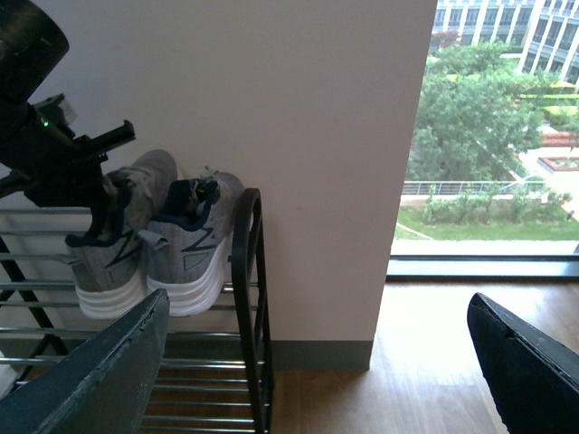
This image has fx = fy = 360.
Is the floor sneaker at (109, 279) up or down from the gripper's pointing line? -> down
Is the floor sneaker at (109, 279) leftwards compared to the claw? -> Yes
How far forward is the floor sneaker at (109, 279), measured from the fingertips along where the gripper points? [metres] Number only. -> 0.23
